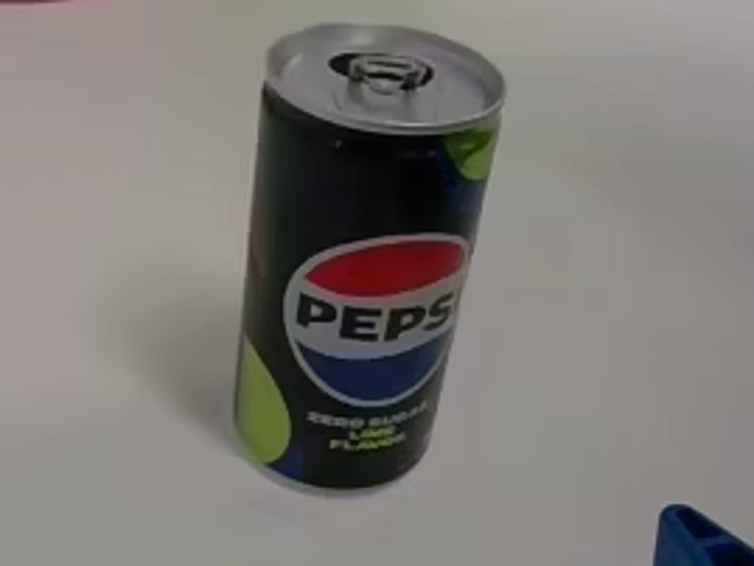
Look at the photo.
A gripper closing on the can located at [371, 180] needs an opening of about 4.8 cm.
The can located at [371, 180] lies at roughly 22.5 cm from the camera.
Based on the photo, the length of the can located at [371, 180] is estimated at 11.4 cm.
